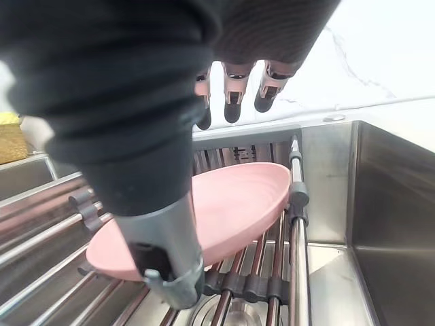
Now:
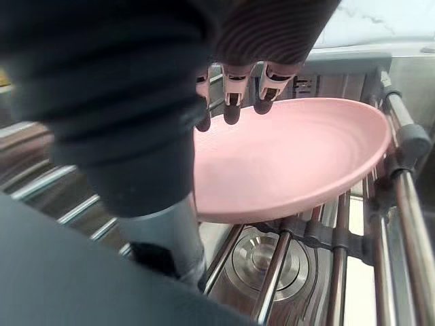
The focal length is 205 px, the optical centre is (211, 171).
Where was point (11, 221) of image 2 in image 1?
out of view
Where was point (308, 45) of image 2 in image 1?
on the gripper
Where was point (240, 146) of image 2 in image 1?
hidden
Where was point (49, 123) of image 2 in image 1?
on the gripper
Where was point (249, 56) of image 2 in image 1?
on the gripper
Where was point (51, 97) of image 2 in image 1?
on the gripper
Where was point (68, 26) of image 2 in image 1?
on the gripper
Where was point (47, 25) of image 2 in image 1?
on the gripper
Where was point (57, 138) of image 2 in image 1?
on the gripper
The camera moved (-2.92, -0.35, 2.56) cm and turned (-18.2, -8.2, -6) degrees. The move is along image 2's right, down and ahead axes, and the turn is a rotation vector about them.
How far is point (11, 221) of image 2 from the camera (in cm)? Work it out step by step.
In image 1: out of view, so can't triangulate
Depth ≈ 7.7 cm
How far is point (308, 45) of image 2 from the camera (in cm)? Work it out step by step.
In image 1: it moves with the camera, so can't triangulate
Depth ≈ 7.3 cm
